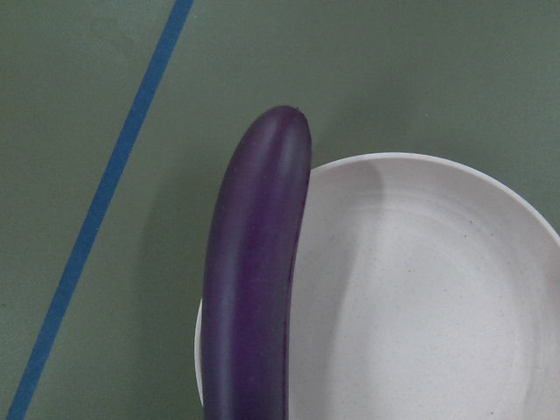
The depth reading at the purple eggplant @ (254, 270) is 17 centimetres.
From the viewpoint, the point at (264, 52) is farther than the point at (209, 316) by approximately 7 centimetres.
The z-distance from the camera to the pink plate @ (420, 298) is 22 centimetres.
